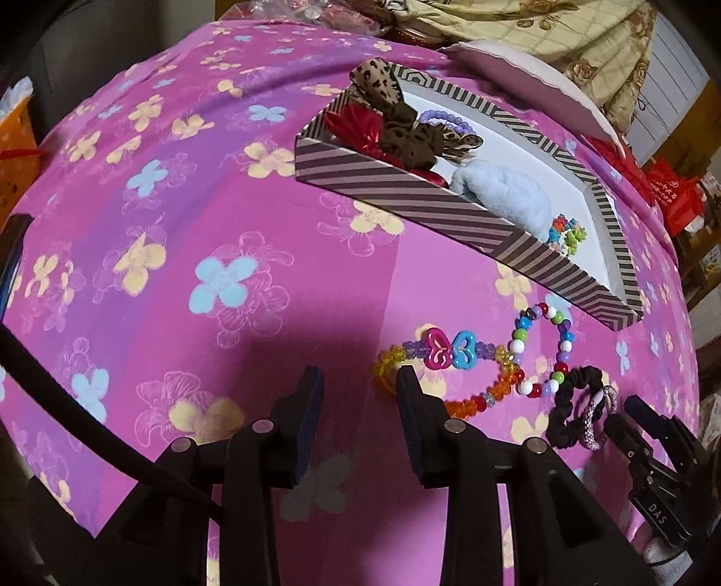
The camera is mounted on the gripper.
Query: Tell me how far into the scene the spot at pixel (408, 409) sits, measured from the camera. Answer in cm.
Result: Close to 9.3 centimetres.
Query: Compare the spot at pixel (290, 322) with the spot at pixel (356, 191): which one is closer to the camera?
Result: Closer: the spot at pixel (290, 322)
Query: Tell me the depth offset from the spot at pixel (244, 197) to the spot at pixel (573, 161). Answer in cm.
Result: The spot at pixel (573, 161) sits 9.3 centimetres further back.
Query: Which is further into the scene, the spot at pixel (468, 385) or the spot at pixel (441, 173)?
Result: The spot at pixel (441, 173) is deeper.
Query: The spot at pixel (468, 385) and the spot at pixel (441, 173): distance? Answer in cm.
Result: I'd say 16.9 centimetres.
Query: The spot at pixel (244, 197) from the spot at pixel (356, 191), distance? Answer in cm.
Result: Roughly 7.5 centimetres.
